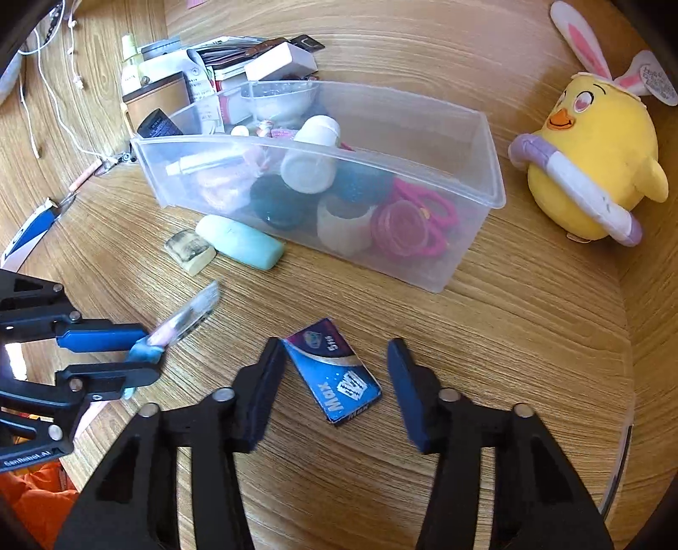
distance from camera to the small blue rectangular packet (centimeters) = 11.3
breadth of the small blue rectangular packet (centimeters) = 2.7
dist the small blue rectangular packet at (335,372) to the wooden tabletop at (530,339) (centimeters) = 12.1
